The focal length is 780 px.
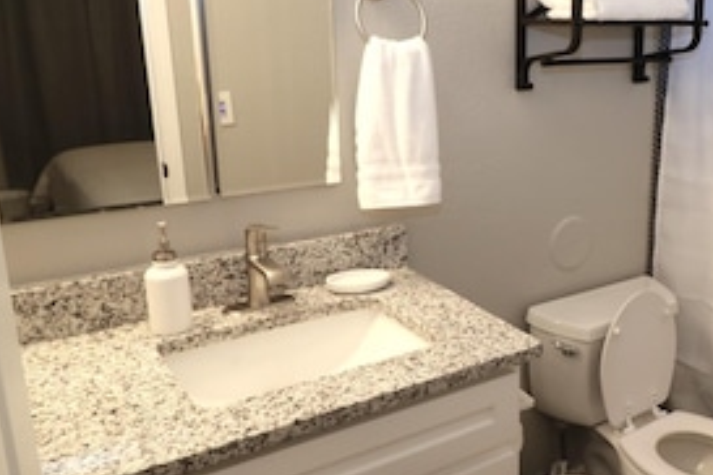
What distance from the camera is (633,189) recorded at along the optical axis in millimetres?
2236

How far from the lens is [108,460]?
3.95 ft

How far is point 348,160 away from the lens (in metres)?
1.81

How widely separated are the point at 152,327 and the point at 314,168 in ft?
1.52

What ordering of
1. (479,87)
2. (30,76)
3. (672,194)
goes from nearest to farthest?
(30,76) < (479,87) < (672,194)

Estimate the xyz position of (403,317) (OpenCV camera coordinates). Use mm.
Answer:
(107, 164, 1639)

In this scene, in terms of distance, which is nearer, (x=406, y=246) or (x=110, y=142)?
(x=110, y=142)

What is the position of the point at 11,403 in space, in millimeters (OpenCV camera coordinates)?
(-291, 145, 787)

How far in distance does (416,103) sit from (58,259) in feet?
2.43

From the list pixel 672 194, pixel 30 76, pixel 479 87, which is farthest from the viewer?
pixel 672 194

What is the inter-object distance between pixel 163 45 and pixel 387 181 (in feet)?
1.65

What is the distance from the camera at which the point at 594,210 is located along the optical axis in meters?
2.17

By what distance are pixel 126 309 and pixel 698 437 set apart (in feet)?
4.90

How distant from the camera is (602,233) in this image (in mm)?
2213

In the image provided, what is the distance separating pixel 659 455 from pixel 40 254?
4.96 ft

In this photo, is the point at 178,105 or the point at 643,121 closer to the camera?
the point at 178,105

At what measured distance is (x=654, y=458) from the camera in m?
1.91

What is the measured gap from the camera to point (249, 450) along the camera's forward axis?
125 centimetres

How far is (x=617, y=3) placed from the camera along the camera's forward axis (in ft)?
5.81

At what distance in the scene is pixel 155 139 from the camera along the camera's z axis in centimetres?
166

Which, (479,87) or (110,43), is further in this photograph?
(479,87)

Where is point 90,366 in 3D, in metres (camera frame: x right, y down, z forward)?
(-0.44, 0.22, 1.50)

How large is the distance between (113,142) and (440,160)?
0.68 m
